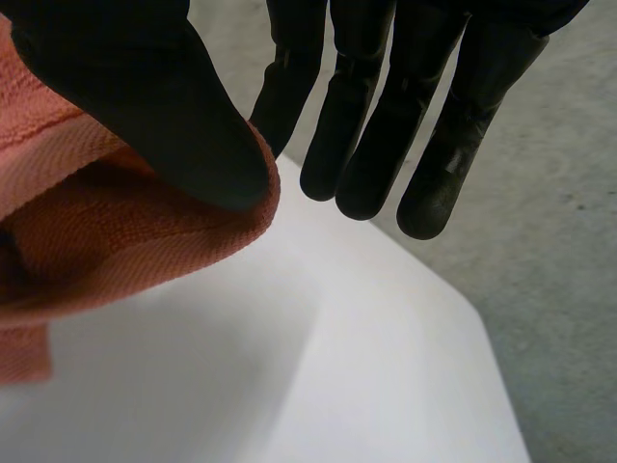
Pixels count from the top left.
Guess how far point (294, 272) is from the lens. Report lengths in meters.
Roughly 0.341 meters
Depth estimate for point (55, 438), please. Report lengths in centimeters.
Roughly 14.5 centimeters
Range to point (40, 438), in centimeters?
Roughly 14.3 centimeters
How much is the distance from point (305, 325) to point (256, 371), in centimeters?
Roughly 6.8 centimeters
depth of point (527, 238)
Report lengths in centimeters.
Roughly 56.6 centimeters
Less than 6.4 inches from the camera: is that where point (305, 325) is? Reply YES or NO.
NO
